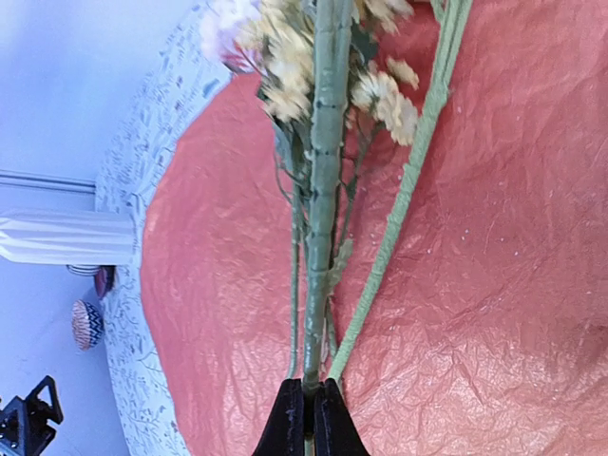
how far away is point (463,369) from the camera in this shot
Measure in mm. A rough figure will do. Leave out the unit.
Answer: 127
Which is more close to camera, point (577,249) or point (113,370)?
Answer: point (577,249)
How far apart are point (178,271) and point (402,237) in real space, point to point (mm)? A rough figure will do. Leave out the unit.
Answer: 217
Report the point-to-point distance between point (208,396) and point (87,20). Measure in mm. A rough figure will do. Leave out the unit.
Answer: 540
